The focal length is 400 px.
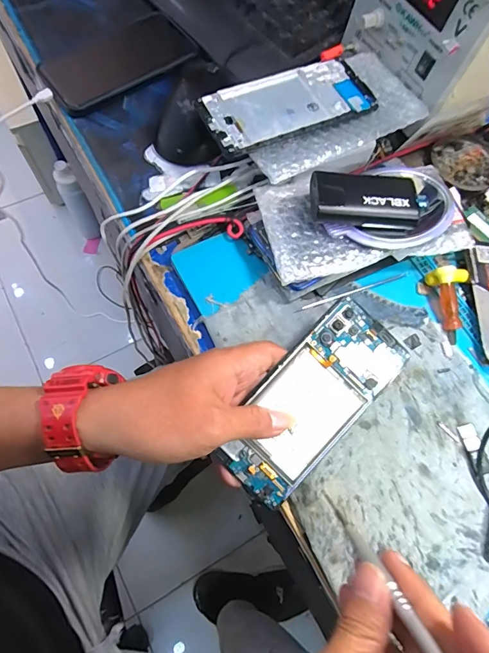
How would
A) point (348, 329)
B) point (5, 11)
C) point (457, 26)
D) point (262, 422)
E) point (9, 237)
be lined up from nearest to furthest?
point (262, 422) < point (348, 329) < point (457, 26) < point (5, 11) < point (9, 237)

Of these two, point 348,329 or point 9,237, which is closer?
point 348,329

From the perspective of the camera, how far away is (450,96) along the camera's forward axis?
37.6 cm

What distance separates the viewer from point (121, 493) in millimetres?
498

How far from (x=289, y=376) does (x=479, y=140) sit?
34.6 cm

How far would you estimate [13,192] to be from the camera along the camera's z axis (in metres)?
1.300

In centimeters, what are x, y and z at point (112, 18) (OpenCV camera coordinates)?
(-15.8, -36.9, 47.7)

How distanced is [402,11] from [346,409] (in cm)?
36.6

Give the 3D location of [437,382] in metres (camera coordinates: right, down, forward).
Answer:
(0.160, 0.046, 0.330)

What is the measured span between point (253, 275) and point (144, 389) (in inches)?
5.86

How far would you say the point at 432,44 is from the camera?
0.356 m

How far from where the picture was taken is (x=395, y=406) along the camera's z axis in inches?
12.58

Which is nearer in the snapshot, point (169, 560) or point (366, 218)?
point (366, 218)

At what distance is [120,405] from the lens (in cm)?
24.7

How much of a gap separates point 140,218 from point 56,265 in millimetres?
1298

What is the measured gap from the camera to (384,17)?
1.251ft

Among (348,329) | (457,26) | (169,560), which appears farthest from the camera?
(169,560)

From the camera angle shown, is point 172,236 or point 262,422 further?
point 172,236

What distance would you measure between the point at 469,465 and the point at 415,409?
0.056m

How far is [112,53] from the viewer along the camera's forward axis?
46.4 cm

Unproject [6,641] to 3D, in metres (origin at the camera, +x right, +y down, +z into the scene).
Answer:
(-0.181, 0.239, 0.302)

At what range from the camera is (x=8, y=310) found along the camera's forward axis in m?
1.409

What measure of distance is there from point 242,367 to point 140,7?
464 mm
